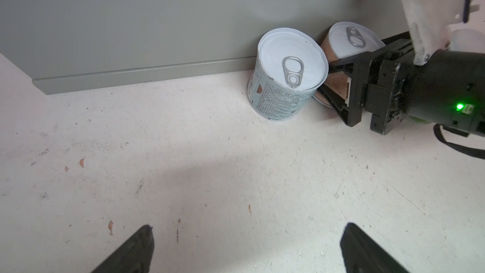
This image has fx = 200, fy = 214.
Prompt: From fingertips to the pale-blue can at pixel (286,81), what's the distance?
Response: About 13.5 cm

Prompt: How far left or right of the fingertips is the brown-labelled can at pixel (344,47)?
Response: Right by 11.0 cm

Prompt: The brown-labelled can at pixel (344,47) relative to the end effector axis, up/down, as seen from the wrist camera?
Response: Up by 5.9 cm

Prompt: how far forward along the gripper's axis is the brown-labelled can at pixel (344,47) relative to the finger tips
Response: About 16.5 cm

